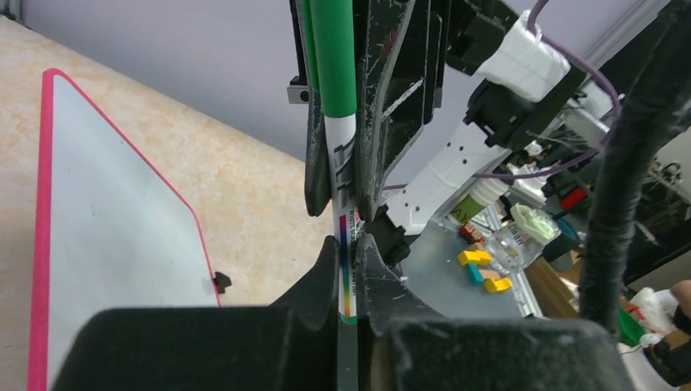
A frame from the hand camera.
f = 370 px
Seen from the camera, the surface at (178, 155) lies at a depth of 25.6 in.
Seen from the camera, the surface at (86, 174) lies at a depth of 11.8 in.
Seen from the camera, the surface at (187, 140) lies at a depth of 27.2 in.
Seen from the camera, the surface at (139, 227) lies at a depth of 13.8 in.
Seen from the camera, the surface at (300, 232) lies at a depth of 26.8 in.
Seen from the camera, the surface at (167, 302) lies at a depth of 13.2 in.
